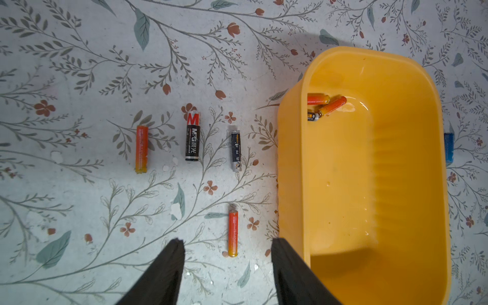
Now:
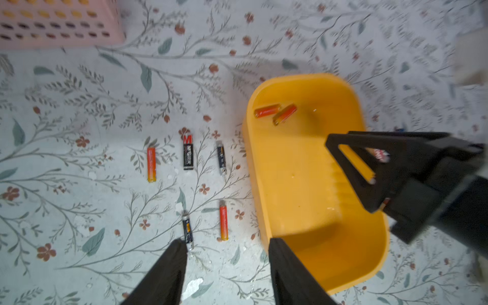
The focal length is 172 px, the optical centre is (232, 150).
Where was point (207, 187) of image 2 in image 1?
[215, 186]
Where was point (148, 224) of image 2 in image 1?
[132, 229]
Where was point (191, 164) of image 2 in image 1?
[195, 153]
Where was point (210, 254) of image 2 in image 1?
[212, 272]
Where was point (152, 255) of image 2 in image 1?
[135, 270]
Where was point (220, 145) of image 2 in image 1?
[235, 132]
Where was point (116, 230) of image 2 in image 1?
[87, 235]
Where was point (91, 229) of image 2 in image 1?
[50, 231]
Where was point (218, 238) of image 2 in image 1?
[224, 252]
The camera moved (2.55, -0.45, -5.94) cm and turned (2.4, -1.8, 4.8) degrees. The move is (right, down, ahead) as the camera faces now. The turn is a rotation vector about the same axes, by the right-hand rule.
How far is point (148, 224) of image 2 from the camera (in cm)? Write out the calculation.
In image 1: (132, 229)
Lens distortion: small, but non-square pixels can throw off triangulation
Depth by eye ≈ 22.4 cm
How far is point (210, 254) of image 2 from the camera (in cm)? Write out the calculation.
In image 1: (212, 272)
Lens distortion: small, but non-square pixels can throw off triangulation
Depth by eye ≈ 23.4 cm
